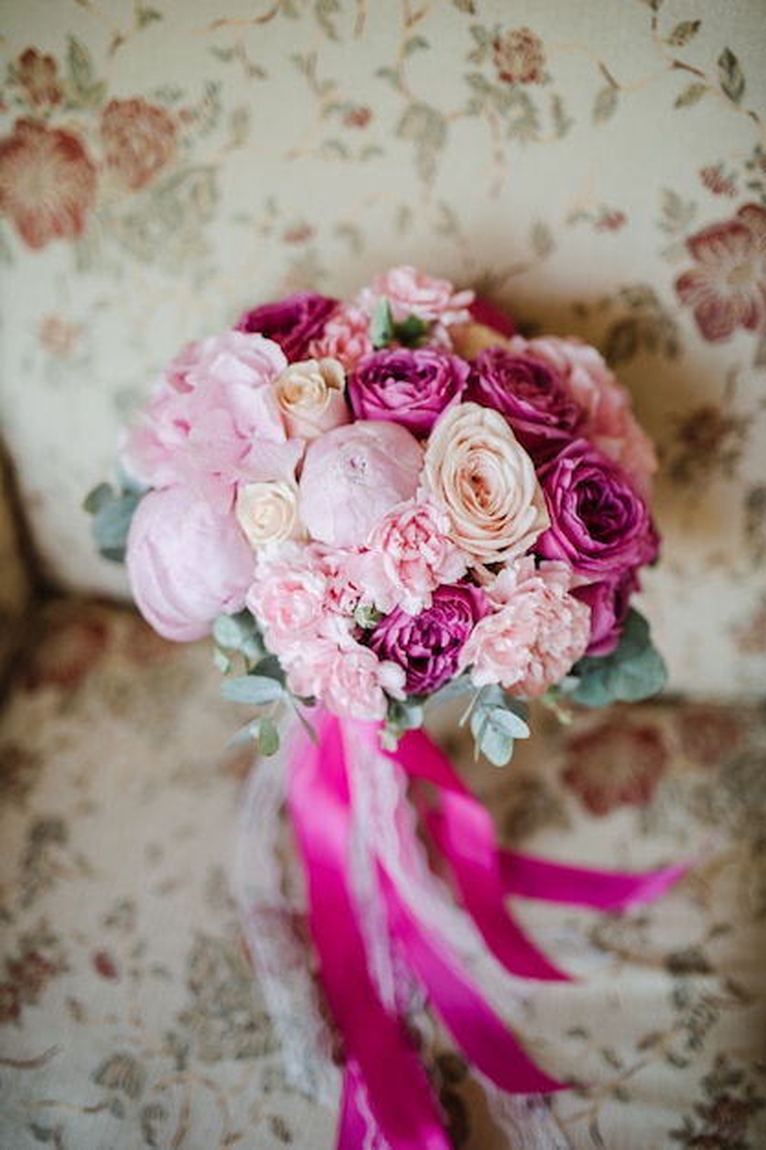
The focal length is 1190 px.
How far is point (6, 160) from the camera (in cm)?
68.9
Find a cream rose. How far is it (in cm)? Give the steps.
Location: (484, 484)
Edges: (452, 408), (515, 557)
Apparent size = sqrt((515 - 452)^2 + (557 - 408)^2) = 162 px
Actual size: about 7.5 cm
Depth = focal length * actual size / apparent size = 1190 * 7.5 / 162 = 55.1 cm
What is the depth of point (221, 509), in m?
0.592
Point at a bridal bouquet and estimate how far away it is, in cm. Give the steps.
Location: (388, 612)
Edges: (373, 281), (432, 1141)
Apparent size = sqrt((432 - 373)^2 + (1141 - 281)^2) = 862 px
Actual size: about 43.4 cm
Depth = focal length * actual size / apparent size = 1190 * 43.4 / 862 = 59.9 cm
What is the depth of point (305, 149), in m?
0.672
